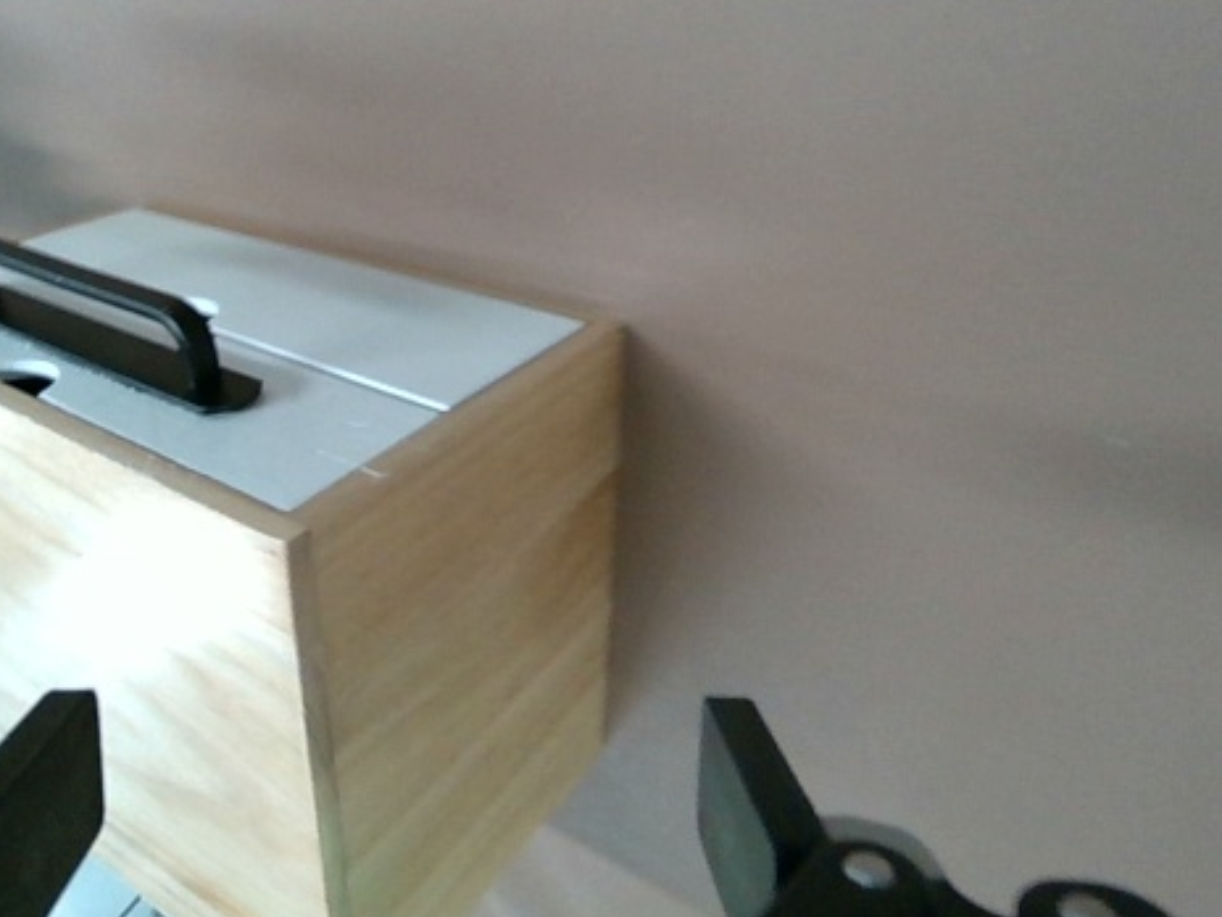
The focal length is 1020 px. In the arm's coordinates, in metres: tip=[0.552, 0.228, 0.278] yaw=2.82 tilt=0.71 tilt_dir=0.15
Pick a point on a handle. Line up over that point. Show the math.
Handle: at (183, 370)
Spot straight below the gripper: (897, 263)
Offset right in the picture ≈ -0.222 m
Offset up in the picture ≈ -0.046 m
Picture right, in the arm's axes = (cos(yaw), sin(yaw)) = (cos(2.82), sin(2.82)) = (-0.949, 0.316)
Picture up, in the arm's axes = (-sin(yaw), cos(yaw)) = (-0.316, -0.949)
Move = offset right × picture right + offset up × picture up = -0.222 × (-0.949, 0.316) + (-0.046) × (-0.316, -0.949) = (0.225, -0.026) m
Goal = tip + move = (0.552, 0.228) + (0.225, -0.026) = (0.777, 0.202) m
Length of the move = √(0.225² + (-0.026)²) = 0.226 m
Already lined up (within 0.02 m)? 0.226 ≥ 0.02, so no
